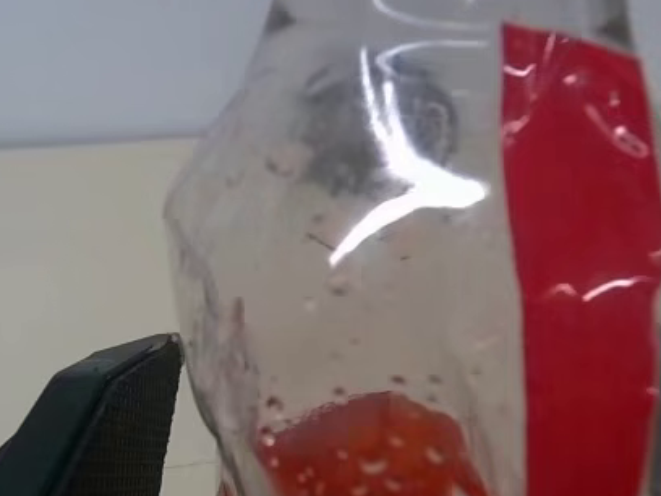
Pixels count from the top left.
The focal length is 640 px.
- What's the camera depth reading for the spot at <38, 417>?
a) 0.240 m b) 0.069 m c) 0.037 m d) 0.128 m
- b)
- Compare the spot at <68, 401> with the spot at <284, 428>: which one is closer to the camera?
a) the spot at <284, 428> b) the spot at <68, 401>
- b)
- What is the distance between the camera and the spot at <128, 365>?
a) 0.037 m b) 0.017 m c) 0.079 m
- c)
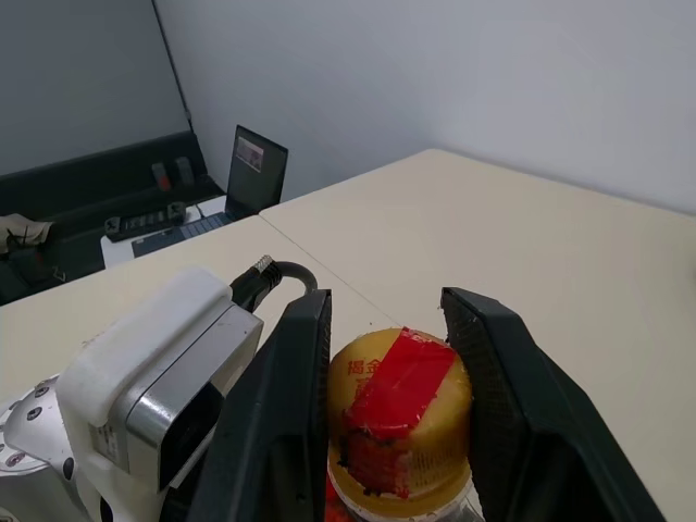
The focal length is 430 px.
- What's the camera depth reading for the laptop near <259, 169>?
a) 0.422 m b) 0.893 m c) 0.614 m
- b)
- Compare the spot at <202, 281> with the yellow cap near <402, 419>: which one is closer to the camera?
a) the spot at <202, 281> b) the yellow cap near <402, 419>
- b)
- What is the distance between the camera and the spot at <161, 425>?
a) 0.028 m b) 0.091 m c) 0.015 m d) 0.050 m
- b)
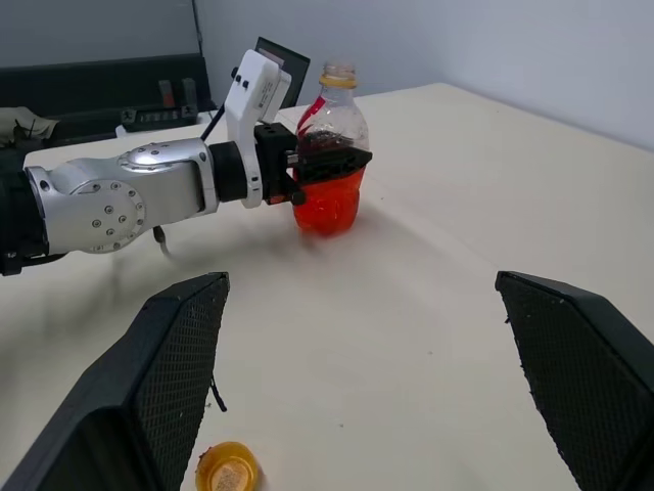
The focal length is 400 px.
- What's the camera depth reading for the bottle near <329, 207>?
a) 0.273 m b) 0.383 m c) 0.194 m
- b)
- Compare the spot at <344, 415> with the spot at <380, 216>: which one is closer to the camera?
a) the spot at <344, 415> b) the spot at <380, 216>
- a)
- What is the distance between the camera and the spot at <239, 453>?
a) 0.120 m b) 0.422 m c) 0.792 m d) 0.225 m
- d)
